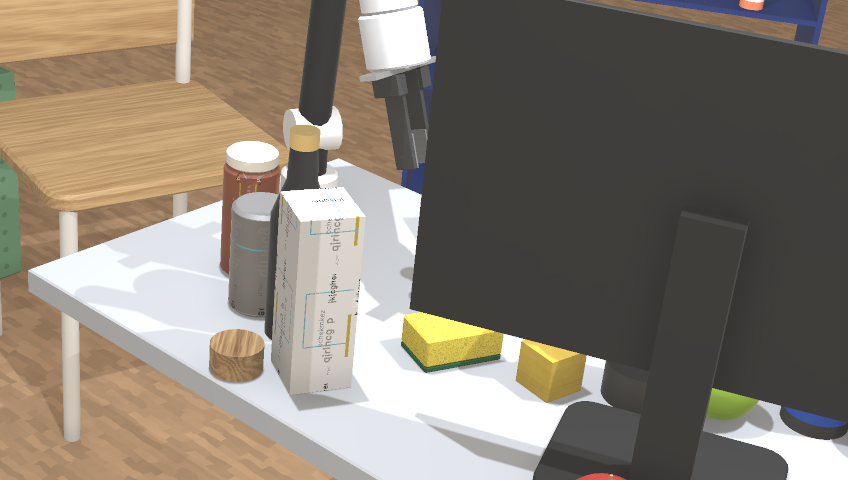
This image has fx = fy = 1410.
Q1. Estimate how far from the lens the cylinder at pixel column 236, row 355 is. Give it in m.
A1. 1.39

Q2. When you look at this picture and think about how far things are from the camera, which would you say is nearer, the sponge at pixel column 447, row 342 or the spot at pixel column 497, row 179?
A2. spot at pixel column 497, row 179

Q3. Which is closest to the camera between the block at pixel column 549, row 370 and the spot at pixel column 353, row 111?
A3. block at pixel column 549, row 370

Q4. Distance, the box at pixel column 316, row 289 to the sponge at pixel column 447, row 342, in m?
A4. 0.17

